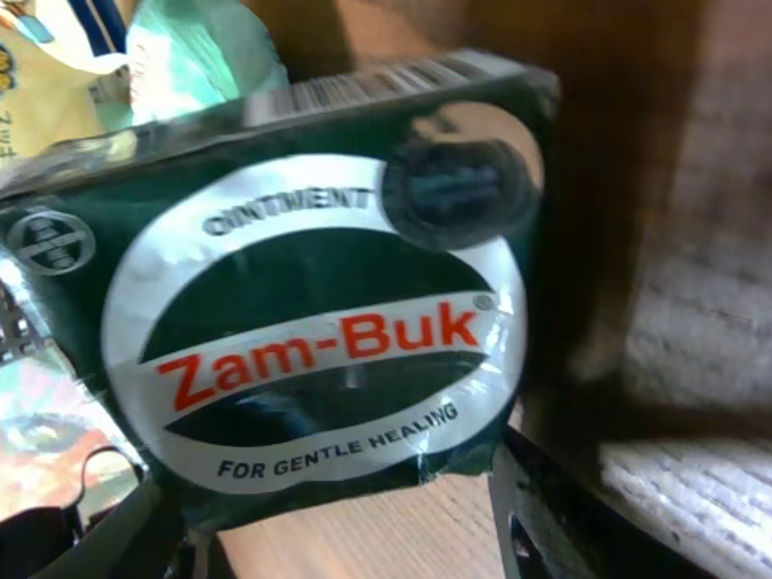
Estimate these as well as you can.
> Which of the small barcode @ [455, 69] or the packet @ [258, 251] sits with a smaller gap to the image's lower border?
The packet.
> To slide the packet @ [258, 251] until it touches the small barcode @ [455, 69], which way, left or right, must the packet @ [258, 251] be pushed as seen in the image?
Right.
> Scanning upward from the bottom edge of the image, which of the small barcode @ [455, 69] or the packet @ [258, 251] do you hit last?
The small barcode.
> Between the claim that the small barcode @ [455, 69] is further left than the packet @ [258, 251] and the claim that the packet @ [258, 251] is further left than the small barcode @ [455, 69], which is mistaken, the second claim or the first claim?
The first claim.
